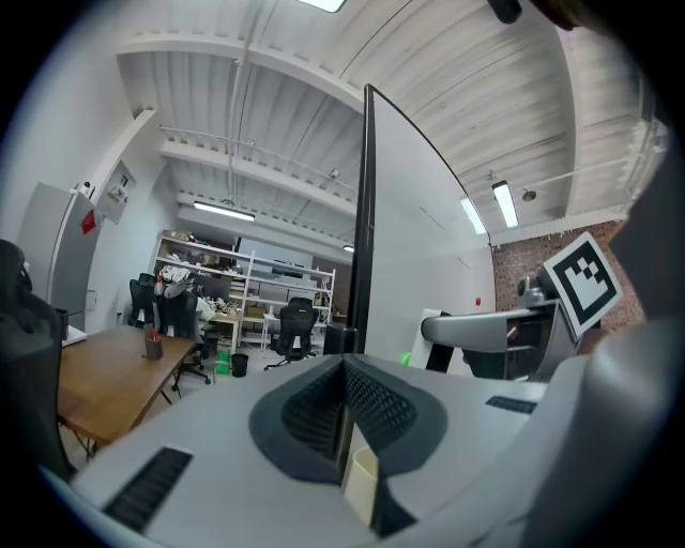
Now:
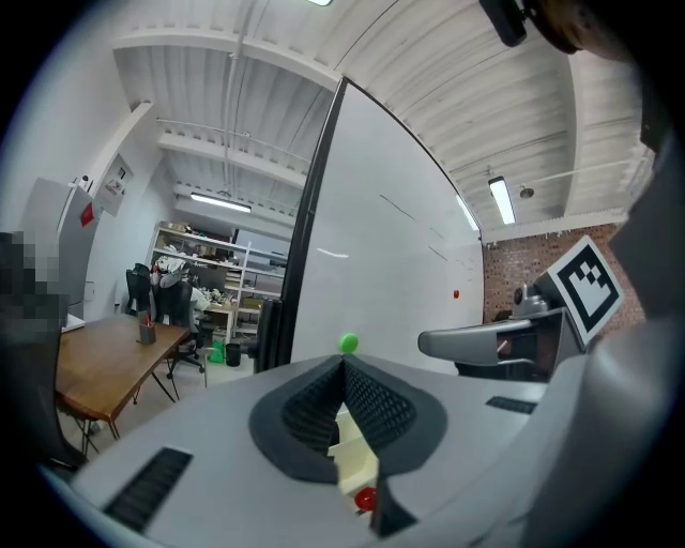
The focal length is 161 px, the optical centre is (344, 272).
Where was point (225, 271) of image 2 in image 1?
[229, 280]
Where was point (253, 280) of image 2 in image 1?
[257, 289]
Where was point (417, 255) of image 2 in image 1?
[452, 266]
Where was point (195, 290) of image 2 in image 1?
[200, 300]
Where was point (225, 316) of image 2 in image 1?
[230, 326]
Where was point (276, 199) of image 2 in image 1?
[280, 207]
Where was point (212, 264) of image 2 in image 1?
[216, 273]
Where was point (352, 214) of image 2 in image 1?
[406, 228]
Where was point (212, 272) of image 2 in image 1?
[216, 281]
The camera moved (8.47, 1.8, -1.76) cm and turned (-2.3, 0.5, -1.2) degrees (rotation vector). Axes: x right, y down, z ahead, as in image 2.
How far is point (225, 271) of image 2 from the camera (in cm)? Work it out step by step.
In image 1: (229, 280)
Lens distortion: too large to triangulate
Depth ≈ 294.6 cm
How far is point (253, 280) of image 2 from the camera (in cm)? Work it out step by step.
In image 1: (257, 289)
Lens distortion: too large to triangulate
Depth ≈ 486.6 cm
